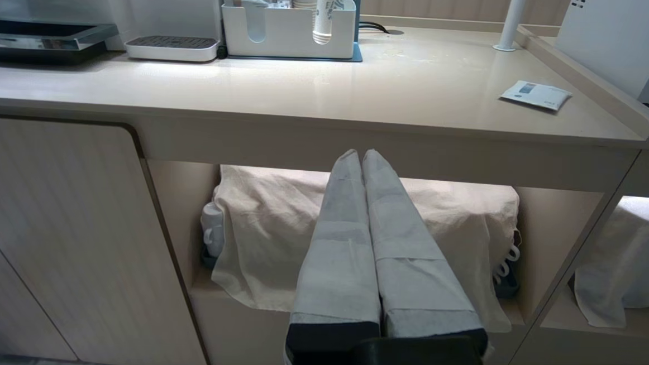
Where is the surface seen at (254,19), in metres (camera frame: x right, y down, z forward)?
(-0.147, -0.345, 0.766)

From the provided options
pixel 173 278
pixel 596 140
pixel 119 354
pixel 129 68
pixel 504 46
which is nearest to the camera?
pixel 596 140

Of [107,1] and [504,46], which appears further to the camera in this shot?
[504,46]

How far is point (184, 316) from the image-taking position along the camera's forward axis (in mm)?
920

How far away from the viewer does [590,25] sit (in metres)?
0.752

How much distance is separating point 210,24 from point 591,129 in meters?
0.773

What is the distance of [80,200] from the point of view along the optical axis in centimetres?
71.6

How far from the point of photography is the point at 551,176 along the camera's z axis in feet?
1.939

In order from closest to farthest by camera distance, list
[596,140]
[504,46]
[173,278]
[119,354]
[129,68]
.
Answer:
[596,140], [129,68], [173,278], [504,46], [119,354]

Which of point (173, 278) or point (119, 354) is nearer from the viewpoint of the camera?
point (173, 278)

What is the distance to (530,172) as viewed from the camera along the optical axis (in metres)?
0.589

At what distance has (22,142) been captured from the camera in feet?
2.124

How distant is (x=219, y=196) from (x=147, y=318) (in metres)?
0.381

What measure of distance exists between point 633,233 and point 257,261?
87.8cm

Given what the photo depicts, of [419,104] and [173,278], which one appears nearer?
[419,104]

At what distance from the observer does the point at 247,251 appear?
0.896 m

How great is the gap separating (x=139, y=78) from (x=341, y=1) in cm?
43.7

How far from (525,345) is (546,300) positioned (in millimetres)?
181

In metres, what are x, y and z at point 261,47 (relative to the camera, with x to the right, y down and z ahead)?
(-0.140, -0.297, 0.798)

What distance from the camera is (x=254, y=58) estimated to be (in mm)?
811

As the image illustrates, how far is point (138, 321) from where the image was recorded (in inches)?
37.71

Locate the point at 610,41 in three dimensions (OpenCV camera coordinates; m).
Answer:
(0.555, -0.275, 0.689)

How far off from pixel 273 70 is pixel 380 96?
0.785 ft
